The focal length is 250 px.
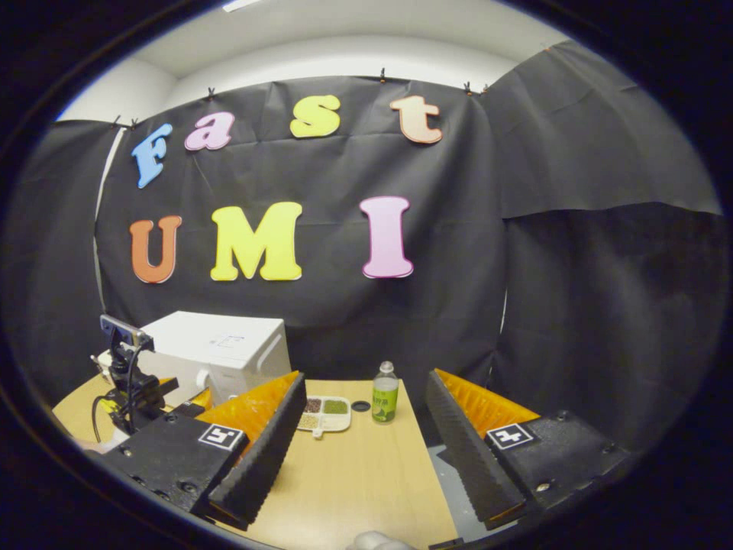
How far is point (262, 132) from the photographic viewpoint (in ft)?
2.491

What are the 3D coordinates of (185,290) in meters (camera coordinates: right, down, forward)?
(-0.728, 0.067, 0.792)

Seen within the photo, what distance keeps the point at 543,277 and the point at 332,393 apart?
77.5 centimetres

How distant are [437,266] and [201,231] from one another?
0.892 metres

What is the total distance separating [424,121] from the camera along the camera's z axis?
0.751 m

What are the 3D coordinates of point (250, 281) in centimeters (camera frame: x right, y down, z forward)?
(-42.0, 2.5, 82.5)

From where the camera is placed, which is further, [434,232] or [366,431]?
[434,232]

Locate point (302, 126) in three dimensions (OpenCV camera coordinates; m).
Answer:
(-0.240, -0.658, 0.769)

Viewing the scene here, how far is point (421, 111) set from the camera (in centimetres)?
74.3

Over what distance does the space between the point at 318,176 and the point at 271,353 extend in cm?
68.0

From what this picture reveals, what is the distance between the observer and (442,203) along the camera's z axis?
0.790 m

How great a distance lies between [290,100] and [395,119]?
0.458 meters

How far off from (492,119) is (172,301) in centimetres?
156.4

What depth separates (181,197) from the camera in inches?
29.12

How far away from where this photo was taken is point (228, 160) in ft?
2.457

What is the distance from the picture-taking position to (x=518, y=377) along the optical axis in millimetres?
678

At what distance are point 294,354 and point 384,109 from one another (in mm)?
1143

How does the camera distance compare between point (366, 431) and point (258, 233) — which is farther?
point (258, 233)

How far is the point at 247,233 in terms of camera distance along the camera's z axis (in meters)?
0.808

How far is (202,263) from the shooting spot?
792 millimetres
